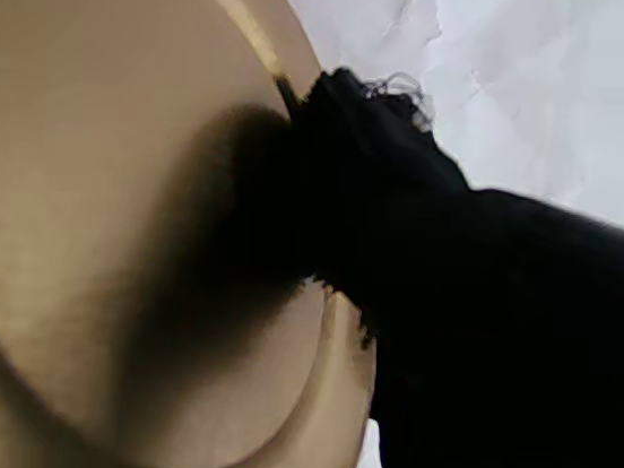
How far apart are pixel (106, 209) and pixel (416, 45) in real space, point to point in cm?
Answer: 20.0 cm.
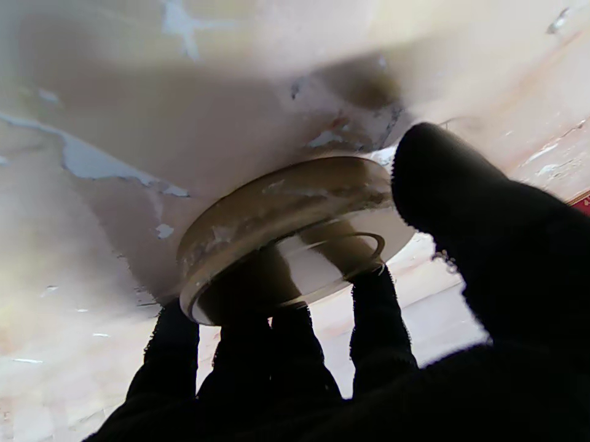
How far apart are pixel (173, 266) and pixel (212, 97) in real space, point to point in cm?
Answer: 7.2 cm.
